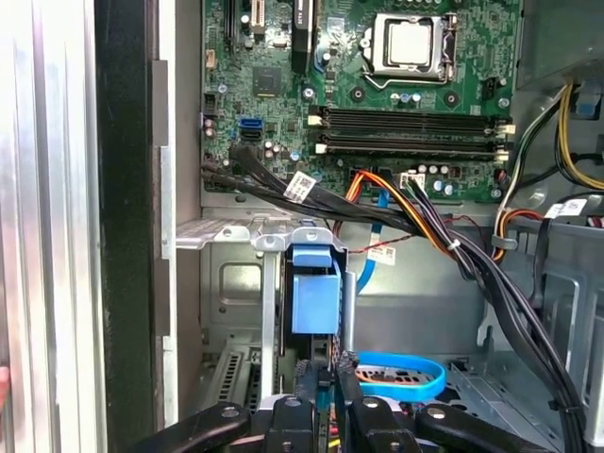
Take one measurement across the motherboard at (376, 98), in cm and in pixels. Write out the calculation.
Physical size ≈ 24.0 cm
Edges: (203, 96), (509, 101)
Apparent size = √((509 - 203)² + (101 - 96)²) = 306 px
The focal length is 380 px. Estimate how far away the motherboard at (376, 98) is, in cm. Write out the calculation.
Distance = focal length × physical size / apparent size = 380 × 24.0 / 306 = 29.8 cm
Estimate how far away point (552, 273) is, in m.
0.250
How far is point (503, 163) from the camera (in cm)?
30.4
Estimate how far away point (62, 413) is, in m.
0.333
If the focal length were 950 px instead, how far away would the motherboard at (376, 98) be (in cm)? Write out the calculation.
Distance = focal length × physical size / apparent size = 950 × 24.0 / 306 = 74.5 cm
